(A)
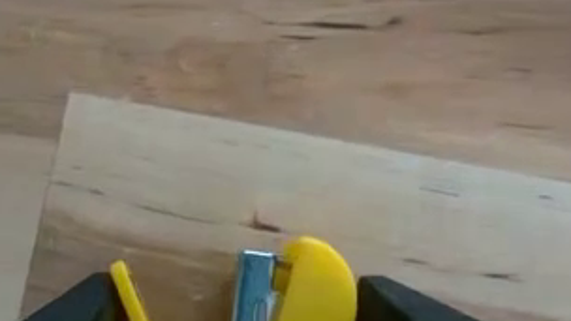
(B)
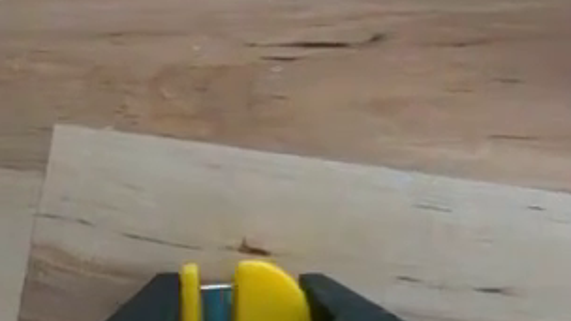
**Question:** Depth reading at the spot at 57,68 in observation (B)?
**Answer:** Looks like 11.1 cm.

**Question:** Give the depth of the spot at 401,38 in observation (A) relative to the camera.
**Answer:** The camera is 12.4 cm from the spot at 401,38 in observation (A).

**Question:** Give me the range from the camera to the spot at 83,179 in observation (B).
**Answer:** 10.8 cm or so.

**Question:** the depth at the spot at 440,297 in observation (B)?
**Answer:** Estimated at 11.4 cm.

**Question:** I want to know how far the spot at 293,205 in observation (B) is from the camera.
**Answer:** 11.3 cm from the camera.

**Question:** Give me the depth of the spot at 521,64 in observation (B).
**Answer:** 12.5 cm or so.

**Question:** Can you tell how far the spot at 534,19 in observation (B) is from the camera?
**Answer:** The camera is 12.7 cm from the spot at 534,19 in observation (B).

